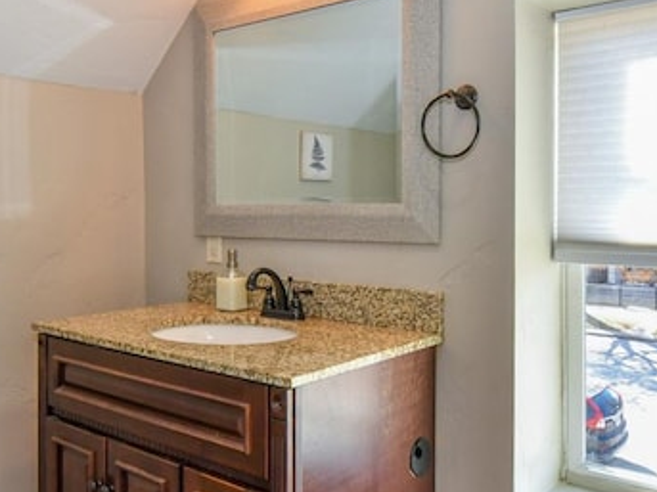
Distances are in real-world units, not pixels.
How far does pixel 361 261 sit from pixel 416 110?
43cm

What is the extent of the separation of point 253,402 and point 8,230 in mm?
1220

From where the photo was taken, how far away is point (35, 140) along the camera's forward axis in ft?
7.25

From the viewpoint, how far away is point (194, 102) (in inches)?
91.0

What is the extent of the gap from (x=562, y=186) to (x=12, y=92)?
5.44 ft

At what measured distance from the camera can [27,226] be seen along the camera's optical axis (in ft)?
7.22

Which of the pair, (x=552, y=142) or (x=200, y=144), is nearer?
(x=552, y=142)

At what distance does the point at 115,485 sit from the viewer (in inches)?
66.5

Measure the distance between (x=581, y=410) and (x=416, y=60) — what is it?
986mm

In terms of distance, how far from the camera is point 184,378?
150 centimetres

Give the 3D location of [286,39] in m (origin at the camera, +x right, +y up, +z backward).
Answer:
(-0.13, 0.62, -2.07)

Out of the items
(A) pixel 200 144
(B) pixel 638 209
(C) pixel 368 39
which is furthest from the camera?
(A) pixel 200 144

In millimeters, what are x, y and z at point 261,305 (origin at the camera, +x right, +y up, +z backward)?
(-206, -184, -2099)

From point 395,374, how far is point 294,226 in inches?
23.9

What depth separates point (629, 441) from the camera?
66.0 inches

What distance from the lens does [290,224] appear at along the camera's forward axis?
2.03 metres

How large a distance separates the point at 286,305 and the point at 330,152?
0.46 meters

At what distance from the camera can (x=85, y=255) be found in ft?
7.73

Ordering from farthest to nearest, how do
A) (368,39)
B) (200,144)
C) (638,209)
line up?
(200,144)
(368,39)
(638,209)

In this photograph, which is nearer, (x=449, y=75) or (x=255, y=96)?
(x=449, y=75)

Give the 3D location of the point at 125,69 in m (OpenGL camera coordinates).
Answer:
(-0.70, 0.60, -2.36)

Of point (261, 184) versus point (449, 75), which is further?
point (261, 184)

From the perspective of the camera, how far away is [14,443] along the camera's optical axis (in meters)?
2.21
